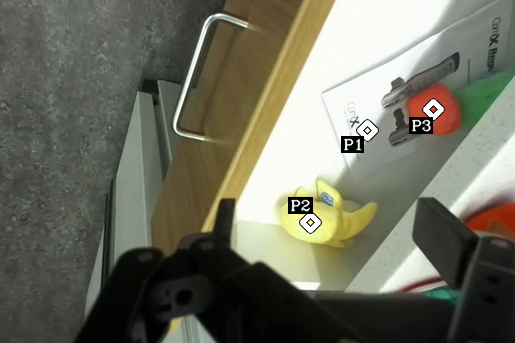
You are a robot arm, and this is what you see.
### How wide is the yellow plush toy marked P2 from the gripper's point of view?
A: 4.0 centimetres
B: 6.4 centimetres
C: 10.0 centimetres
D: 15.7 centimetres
C: 10.0 centimetres

